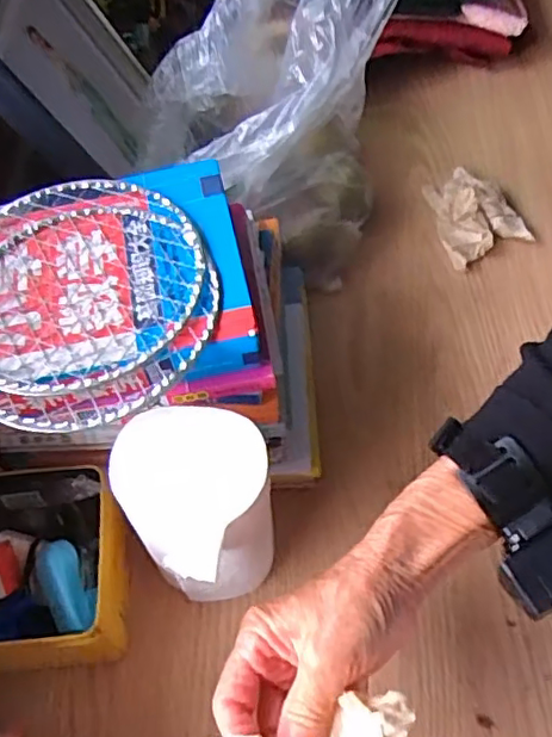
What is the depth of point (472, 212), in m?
0.620
